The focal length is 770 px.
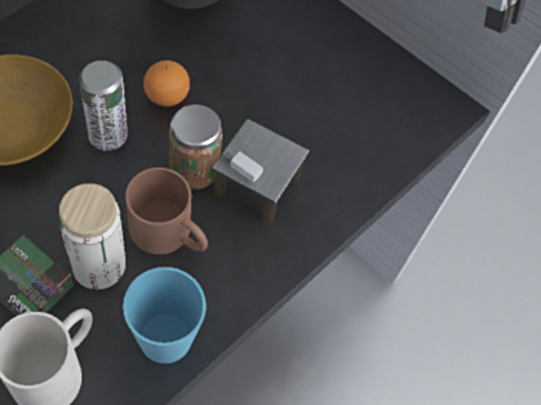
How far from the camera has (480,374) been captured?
5.147 ft

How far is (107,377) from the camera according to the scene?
87.1 centimetres

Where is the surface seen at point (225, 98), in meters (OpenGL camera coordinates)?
(-0.064, 0.147, -1.077)

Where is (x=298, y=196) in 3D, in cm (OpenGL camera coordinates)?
(3.6, 0.8, -101.3)

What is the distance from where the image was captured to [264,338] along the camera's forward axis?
1550mm

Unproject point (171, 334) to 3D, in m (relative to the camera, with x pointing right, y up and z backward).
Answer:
(-0.117, -0.154, -0.900)

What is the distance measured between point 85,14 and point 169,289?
492mm

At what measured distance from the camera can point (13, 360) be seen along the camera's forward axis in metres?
0.841

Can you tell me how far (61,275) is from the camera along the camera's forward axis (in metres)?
0.895

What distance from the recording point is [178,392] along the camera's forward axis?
2.864 ft

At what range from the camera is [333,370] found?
1536mm

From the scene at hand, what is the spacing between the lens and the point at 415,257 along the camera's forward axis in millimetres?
1676

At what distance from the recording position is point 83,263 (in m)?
0.851
